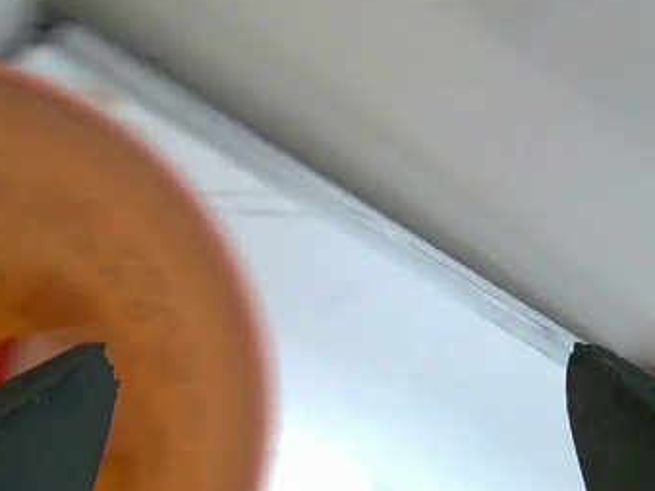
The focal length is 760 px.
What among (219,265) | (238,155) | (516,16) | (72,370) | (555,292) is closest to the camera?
(72,370)

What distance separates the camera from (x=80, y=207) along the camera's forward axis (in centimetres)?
33.8

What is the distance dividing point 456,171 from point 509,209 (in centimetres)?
6.0

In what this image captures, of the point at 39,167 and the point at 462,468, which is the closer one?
the point at 39,167

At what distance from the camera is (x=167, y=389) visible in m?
0.350

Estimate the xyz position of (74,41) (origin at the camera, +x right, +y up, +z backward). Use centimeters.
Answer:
(-20.0, 16.1, -61.4)

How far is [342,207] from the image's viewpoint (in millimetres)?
673

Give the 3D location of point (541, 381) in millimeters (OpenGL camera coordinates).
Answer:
(199, -126, -686)

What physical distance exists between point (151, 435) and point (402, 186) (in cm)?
37.8

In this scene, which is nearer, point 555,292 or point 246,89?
point 246,89

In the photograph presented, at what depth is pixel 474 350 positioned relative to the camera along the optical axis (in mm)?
662

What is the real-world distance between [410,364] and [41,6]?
0.416 m

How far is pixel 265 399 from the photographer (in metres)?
0.278

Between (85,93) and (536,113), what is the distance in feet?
1.109

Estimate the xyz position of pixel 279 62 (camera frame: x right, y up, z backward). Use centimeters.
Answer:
(-3.8, 14.4, -60.7)

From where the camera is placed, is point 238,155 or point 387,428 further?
point 238,155

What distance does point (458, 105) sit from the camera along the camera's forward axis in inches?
22.87

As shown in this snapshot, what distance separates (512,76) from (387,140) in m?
0.129

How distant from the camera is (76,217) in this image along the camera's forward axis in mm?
346

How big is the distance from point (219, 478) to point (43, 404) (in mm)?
181

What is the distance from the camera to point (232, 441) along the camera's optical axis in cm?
28.9

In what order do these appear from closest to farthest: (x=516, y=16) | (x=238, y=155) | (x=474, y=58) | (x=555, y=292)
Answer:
(x=516, y=16) → (x=474, y=58) → (x=238, y=155) → (x=555, y=292)

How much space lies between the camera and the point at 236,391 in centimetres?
29.3
